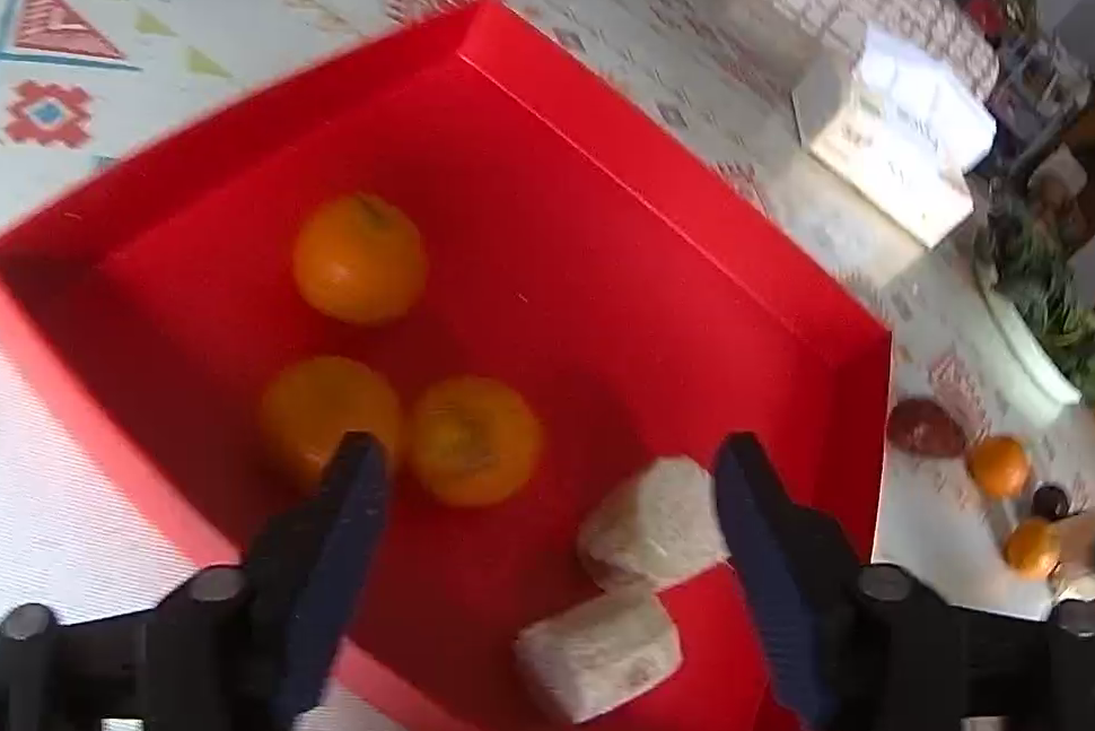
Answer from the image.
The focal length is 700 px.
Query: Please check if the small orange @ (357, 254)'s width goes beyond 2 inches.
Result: no
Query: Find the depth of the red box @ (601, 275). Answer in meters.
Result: about 0.260 meters
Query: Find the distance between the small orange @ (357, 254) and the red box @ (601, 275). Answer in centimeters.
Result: about 11.1 centimeters
